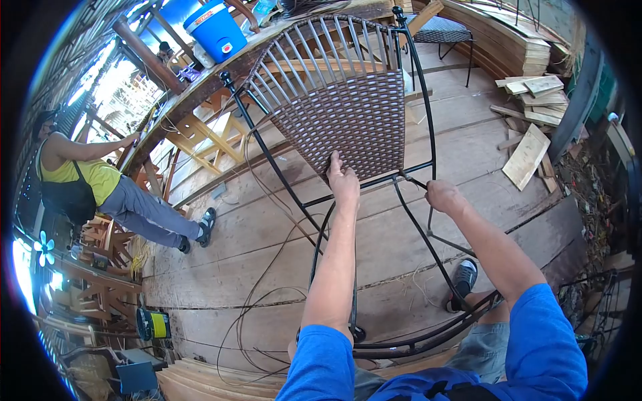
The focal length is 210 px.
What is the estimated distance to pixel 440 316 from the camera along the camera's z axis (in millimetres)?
699

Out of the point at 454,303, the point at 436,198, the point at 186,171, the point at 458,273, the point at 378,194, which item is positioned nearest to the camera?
the point at 436,198

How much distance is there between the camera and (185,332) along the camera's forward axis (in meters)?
1.037

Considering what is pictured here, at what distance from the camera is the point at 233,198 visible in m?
1.292

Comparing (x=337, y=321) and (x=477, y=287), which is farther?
(x=477, y=287)

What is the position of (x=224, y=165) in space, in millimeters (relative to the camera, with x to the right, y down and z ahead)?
(-807, -331, 1455)

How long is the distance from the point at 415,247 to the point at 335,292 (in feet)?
2.140

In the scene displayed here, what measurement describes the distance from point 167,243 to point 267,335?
98.6 centimetres

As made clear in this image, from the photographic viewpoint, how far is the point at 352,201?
403 millimetres

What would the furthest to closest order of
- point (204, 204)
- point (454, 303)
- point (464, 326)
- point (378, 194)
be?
point (204, 204) → point (378, 194) → point (454, 303) → point (464, 326)

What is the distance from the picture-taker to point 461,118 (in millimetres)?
952

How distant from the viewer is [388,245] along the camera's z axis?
2.869 ft

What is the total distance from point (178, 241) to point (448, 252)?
67.80 inches

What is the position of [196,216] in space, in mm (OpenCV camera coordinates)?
(-1024, 75, 1370)

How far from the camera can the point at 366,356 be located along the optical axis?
12.10 inches

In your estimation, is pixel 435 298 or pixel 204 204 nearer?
pixel 435 298

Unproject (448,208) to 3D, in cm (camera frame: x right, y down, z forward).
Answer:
(24.2, 0.3, 35.8)

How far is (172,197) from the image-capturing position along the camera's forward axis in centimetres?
167.5

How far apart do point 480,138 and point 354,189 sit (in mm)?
1017

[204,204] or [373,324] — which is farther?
[204,204]

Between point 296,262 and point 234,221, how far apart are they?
507mm

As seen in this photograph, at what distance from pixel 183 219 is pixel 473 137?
1.800 m

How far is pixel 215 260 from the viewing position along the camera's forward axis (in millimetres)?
1164
